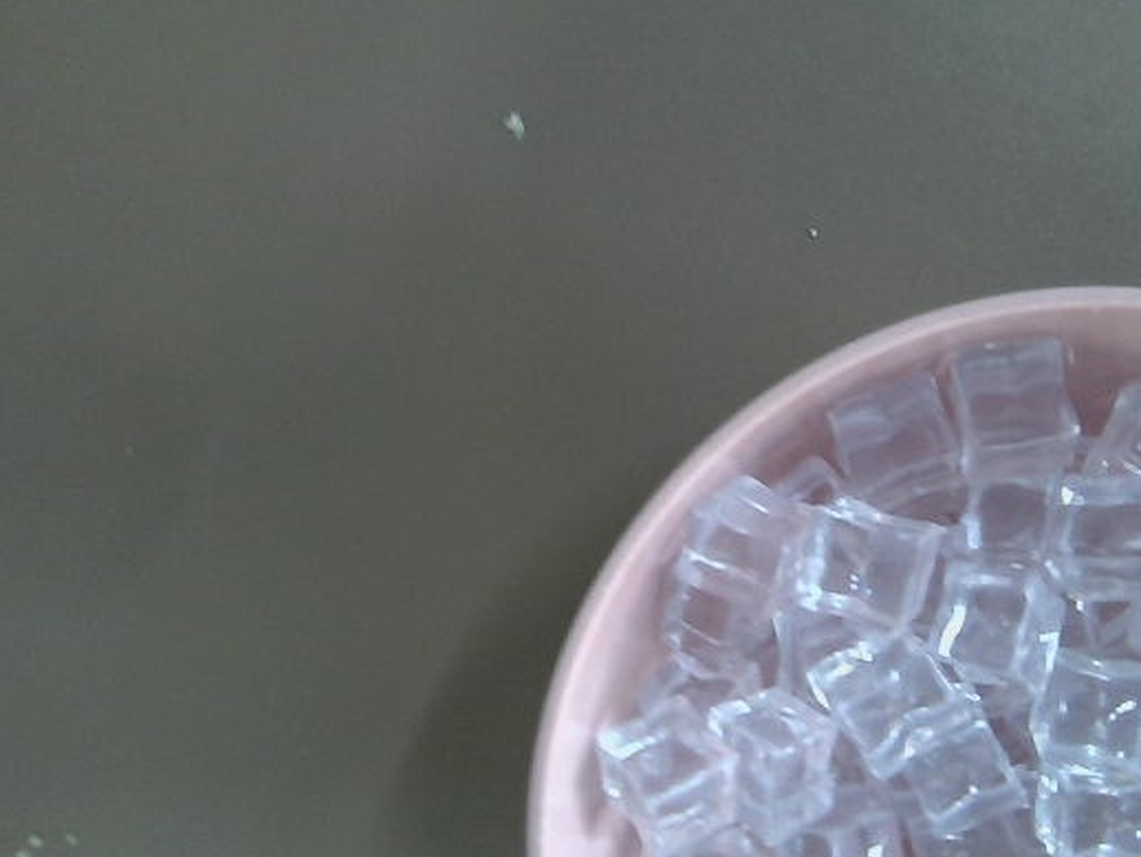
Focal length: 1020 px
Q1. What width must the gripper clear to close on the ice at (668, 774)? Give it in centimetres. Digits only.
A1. 2.5

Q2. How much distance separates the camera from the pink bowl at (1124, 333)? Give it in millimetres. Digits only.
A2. 196

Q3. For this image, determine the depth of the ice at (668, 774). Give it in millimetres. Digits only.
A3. 206

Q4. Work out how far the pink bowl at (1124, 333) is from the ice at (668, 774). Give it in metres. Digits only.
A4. 0.125

